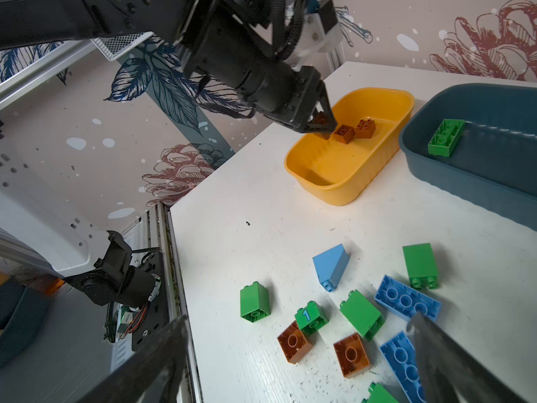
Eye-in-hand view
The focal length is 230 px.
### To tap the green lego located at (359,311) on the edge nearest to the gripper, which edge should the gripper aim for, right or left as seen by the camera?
left

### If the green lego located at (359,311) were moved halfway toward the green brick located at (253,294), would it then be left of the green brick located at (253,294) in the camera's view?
no

